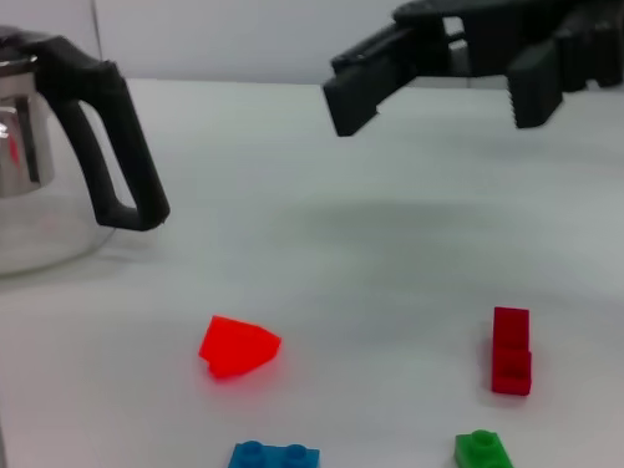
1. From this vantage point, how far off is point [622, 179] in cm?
Point [622, 179] lies at roughly 52.7 centimeters from the camera.
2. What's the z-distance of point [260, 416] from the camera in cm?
The camera is separated from point [260, 416] by 30.8 centimeters.
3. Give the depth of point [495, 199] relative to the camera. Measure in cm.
In this image, the depth of point [495, 199] is roughly 50.3 centimeters.
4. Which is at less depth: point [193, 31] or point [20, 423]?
Comparing point [193, 31] with point [20, 423], the nearer to the camera is point [20, 423].
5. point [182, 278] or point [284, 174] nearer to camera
Depth-wise, of point [182, 278] and point [284, 174], the nearer is point [182, 278].
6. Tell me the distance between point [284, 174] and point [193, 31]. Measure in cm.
Going straight from point [284, 174] to point [193, 31] covers 31.8 centimeters.
